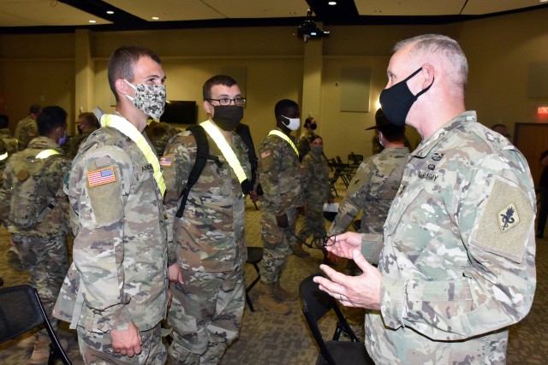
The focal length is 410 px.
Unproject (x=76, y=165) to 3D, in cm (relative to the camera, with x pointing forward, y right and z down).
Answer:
(164, -79, -7)

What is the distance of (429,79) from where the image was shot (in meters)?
1.28

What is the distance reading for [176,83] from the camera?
13.7 m

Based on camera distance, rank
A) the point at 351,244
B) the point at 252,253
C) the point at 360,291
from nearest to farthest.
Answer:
the point at 360,291 → the point at 351,244 → the point at 252,253

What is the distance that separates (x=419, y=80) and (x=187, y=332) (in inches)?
72.6

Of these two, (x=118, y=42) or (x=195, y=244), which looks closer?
(x=195, y=244)

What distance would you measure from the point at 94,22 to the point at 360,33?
26.4 feet

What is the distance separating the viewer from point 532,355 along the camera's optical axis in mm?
3098

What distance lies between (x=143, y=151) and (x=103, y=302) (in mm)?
642

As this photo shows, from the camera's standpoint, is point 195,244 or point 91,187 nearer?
point 91,187

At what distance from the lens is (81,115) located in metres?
4.76

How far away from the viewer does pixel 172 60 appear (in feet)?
44.6

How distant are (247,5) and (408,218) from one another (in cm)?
995

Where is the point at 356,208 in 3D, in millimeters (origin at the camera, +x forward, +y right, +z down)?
(2955, 594, 185)

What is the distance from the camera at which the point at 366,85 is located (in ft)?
40.6

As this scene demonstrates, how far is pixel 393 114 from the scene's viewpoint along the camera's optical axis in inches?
55.7

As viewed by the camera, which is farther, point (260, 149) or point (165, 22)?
point (165, 22)

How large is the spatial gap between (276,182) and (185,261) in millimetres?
1611

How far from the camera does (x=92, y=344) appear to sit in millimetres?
1664

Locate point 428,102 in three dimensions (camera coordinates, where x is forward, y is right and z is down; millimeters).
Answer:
(1323, 497, -259)

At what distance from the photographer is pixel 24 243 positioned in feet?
9.71

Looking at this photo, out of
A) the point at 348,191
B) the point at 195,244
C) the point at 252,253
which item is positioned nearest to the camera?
the point at 195,244

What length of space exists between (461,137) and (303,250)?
4.39m
